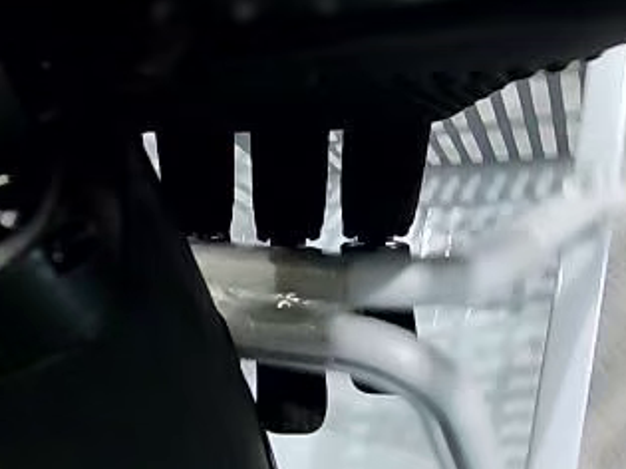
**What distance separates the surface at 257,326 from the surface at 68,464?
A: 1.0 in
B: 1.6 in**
B: 1.6 in

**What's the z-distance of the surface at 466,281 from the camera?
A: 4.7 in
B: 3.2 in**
A: 4.7 in

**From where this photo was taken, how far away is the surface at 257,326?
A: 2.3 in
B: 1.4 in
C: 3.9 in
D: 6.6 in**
C: 3.9 in

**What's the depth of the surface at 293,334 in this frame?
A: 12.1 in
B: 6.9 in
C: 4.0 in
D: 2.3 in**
C: 4.0 in

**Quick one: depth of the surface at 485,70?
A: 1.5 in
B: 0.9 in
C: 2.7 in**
C: 2.7 in

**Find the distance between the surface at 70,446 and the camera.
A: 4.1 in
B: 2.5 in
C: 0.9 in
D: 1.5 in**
B: 2.5 in

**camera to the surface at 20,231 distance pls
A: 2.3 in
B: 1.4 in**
A: 2.3 in

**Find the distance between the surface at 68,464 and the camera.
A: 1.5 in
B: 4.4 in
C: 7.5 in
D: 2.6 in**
D: 2.6 in

